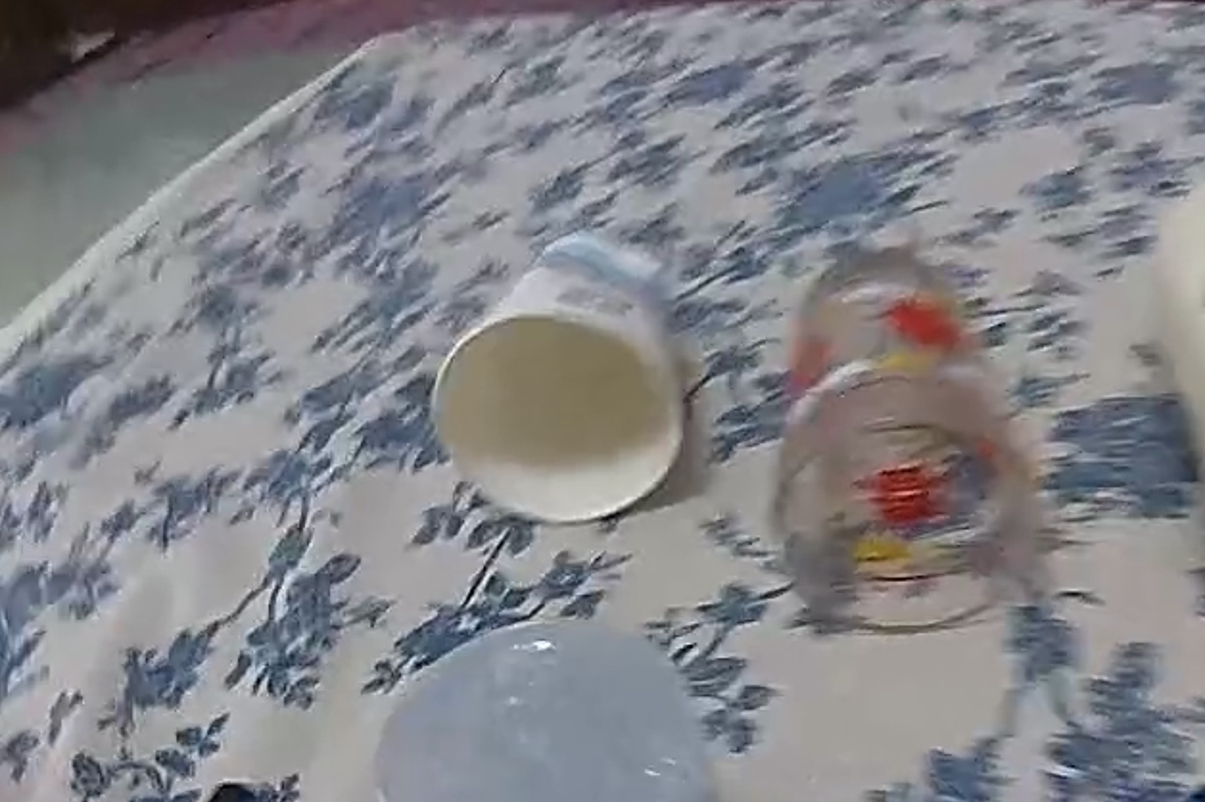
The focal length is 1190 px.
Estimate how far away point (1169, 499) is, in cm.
32.3
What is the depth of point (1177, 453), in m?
0.337
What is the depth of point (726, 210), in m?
0.506
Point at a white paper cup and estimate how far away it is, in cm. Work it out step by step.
Pixel: (563, 400)
Edge pixels: (496, 307), (666, 470)
Size in the image = √((666 - 496)² + (470 - 307)²) = 236 px
Physical size ≈ 6.9 cm
Depth = focal length · physical size / size in the image = 1190 · 6.9 / 236 = 34.8 cm
